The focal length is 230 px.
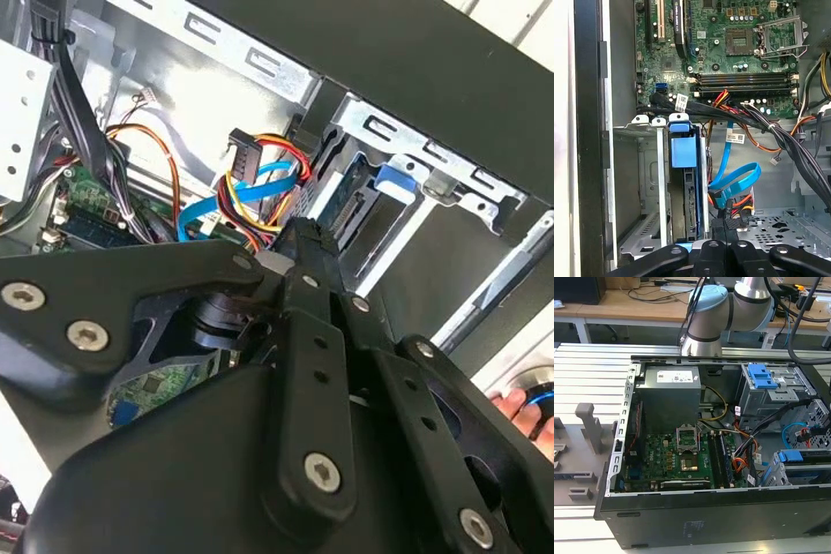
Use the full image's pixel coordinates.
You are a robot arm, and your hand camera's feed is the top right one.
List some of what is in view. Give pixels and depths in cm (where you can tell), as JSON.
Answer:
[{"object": "disk", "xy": [691, 196], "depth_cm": 20.7}, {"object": "looping blue wire", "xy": [735, 176]}]

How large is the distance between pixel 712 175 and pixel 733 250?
23.1 centimetres

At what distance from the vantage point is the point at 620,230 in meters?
0.25

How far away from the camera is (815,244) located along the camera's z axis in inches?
8.96

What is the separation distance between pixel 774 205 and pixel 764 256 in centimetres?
27.1

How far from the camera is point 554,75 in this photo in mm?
380

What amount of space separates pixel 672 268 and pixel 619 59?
0.24m

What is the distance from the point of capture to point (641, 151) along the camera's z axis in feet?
1.18

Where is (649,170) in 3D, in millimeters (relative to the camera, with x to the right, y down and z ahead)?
(-67, 50, 359)

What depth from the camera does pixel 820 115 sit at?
26.5 centimetres

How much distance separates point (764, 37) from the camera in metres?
0.34

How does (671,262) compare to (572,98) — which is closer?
(671,262)

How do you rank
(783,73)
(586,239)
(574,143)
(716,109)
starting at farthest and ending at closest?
(574,143)
(783,73)
(716,109)
(586,239)

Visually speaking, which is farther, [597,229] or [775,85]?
[775,85]

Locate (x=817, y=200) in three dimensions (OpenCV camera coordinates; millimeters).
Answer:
(169, 83, 295)

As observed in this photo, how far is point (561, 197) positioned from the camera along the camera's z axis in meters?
0.37

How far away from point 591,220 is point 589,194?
2.1 centimetres

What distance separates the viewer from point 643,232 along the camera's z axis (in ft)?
0.83
